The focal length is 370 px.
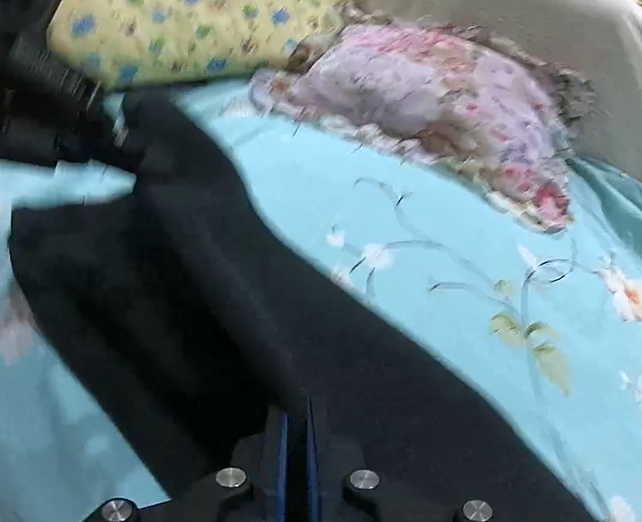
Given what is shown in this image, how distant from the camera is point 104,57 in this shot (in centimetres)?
37.6

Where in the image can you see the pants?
(357, 348)

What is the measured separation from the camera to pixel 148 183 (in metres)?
0.195

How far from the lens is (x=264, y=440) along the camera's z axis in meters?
0.088

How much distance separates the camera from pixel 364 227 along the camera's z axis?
1.011 ft

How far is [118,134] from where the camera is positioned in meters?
0.157

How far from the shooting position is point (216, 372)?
0.156 m

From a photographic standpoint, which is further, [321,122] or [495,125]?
[321,122]

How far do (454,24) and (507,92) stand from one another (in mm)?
167

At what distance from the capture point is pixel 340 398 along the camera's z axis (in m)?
0.145

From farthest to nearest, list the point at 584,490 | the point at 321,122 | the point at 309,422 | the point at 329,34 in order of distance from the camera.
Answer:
1. the point at 329,34
2. the point at 321,122
3. the point at 584,490
4. the point at 309,422

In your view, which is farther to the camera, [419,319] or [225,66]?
[225,66]

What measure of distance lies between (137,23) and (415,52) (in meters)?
0.395

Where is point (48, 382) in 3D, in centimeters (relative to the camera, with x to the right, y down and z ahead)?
(-14.5, 6.0, 14.7)

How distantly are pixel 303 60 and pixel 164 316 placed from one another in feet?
1.724

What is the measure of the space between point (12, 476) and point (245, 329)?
14.4 cm

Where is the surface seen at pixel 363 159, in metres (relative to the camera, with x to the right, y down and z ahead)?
(0.050, -0.118, 0.411)

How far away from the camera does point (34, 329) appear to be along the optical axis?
168 mm
